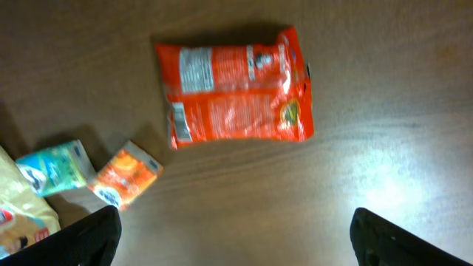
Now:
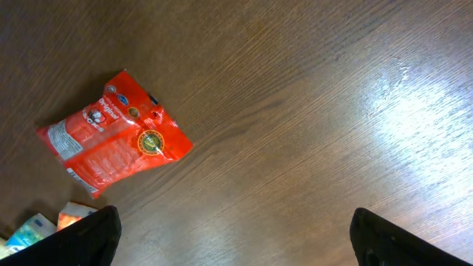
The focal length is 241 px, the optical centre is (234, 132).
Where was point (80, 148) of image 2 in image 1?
[211, 86]
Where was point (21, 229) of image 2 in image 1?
[55, 151]
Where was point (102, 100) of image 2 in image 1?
[282, 47]
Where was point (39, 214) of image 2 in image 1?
[79, 142]
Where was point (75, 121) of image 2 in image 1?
[229, 55]
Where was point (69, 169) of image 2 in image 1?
[178, 104]
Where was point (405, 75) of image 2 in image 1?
out of view
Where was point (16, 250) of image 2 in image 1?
[30, 175]
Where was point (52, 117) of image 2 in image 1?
[175, 40]
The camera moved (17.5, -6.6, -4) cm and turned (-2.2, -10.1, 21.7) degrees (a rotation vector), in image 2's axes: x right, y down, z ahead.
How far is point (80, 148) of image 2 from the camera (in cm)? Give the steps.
In image 1: (211, 86)
Lens distortion: small
Without the rotation = (211, 86) rotated by (2.2, 10.1, -21.7) degrees = (235, 81)
Parallax in x = 235 − 80 = 155 px
Pixels from centre = 235 − 234 = 1 px
Depth = (focal length × move right − pixels from centre × move ahead) ÷ parallax = (241 × 17.5 − 1 × (-4)) ÷ 155 = (4217.5 − (-4)) ÷ 155 = 4221.5 ÷ 155 = 27.2 cm
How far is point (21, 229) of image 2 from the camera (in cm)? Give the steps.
In image 1: (55, 151)
Lens distortion: small
Without the rotation = (55, 151) rotated by (2.2, 10.1, -21.7) degrees = (129, 191)
Parallax in x = 129 − 21 = 108 px
Pixels from centre = 129 − 234 = -105 px
Depth = (focal length × move right − pixels from centre × move ahead) ÷ parallax = (241 × 17.5 − (-105) × (-4)) ÷ 108 = (4217.5 − 420) ÷ 108 = 3797.5 ÷ 108 = 35.2 cm
